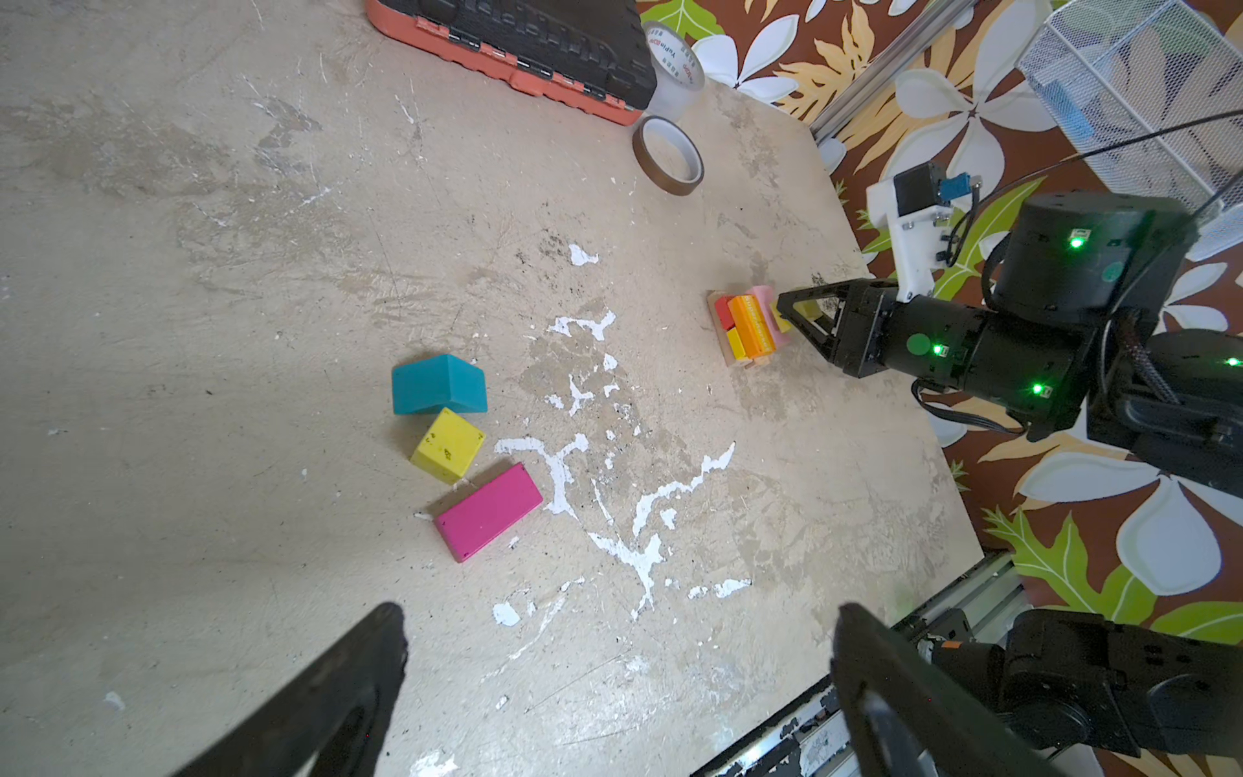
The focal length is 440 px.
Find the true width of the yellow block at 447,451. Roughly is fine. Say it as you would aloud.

Twenty-nine millimetres

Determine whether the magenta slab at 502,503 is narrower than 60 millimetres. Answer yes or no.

Yes

